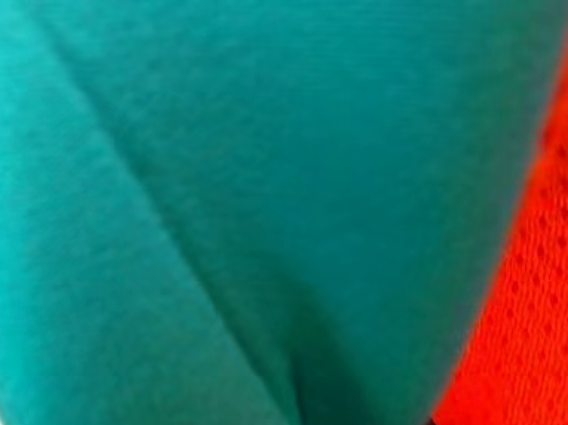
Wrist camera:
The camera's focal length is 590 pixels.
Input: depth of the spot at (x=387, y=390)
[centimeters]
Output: 6 centimeters.
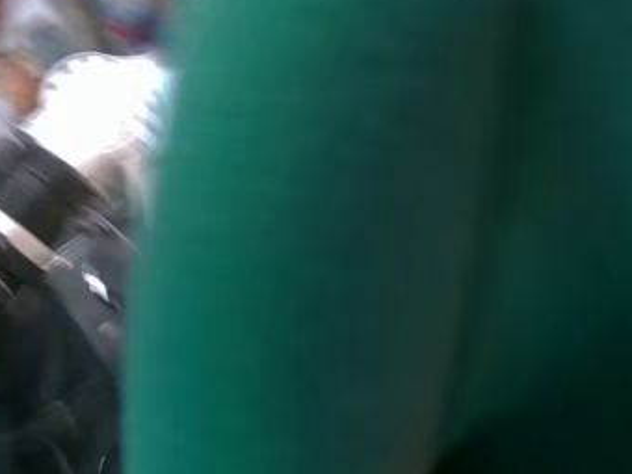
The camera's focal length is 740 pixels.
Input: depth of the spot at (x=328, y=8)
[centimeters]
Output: 6 centimeters.
